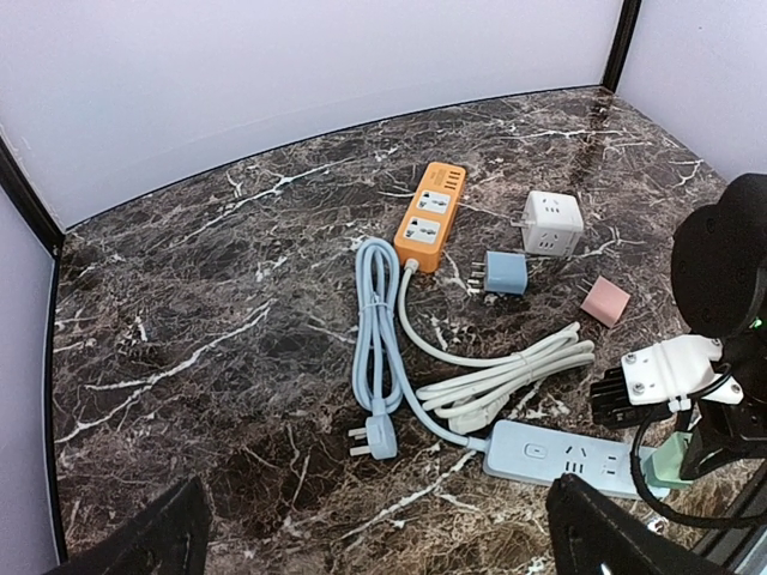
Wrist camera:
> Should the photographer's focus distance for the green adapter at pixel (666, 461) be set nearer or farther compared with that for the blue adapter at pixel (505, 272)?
nearer
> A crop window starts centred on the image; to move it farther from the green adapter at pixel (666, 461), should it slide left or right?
left
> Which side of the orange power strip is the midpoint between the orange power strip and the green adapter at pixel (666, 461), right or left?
right
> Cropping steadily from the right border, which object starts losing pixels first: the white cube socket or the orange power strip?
the white cube socket
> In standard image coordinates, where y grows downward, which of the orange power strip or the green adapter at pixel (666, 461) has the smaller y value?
the orange power strip
